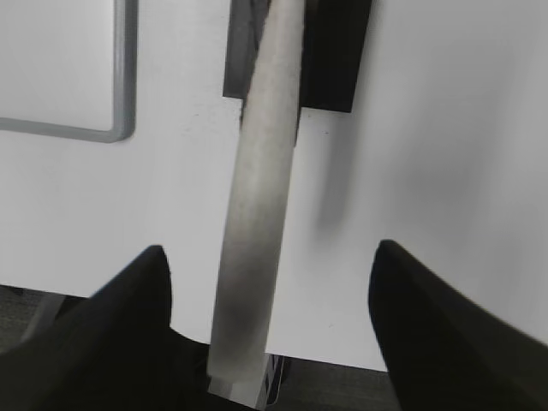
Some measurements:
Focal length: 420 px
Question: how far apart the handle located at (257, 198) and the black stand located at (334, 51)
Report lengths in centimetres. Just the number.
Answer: 14.8

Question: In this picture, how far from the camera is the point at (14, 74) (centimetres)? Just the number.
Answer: 25.9

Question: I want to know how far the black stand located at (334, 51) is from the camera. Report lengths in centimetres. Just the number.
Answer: 24.1

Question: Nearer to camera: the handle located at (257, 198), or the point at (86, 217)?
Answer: handle located at (257, 198)

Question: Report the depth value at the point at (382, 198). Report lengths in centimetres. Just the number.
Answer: 27.1

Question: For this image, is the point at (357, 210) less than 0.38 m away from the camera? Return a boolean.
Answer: True

